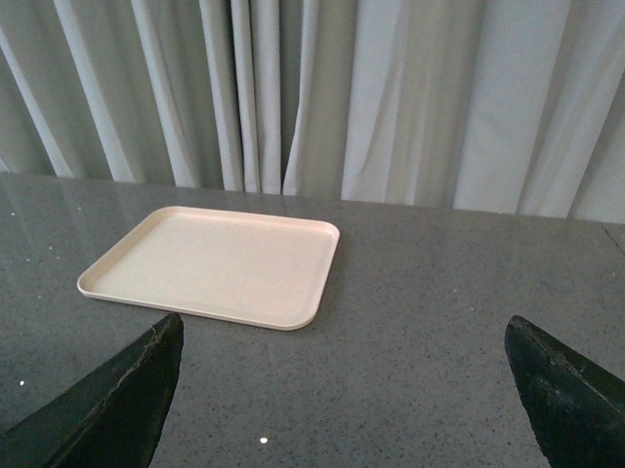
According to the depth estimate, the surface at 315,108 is 0.616 meters from the camera.
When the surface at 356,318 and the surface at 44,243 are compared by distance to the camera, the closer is the surface at 356,318.
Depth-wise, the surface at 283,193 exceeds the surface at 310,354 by 0.323 meters.
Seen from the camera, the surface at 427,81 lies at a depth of 0.544 meters.
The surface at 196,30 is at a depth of 0.607 meters.
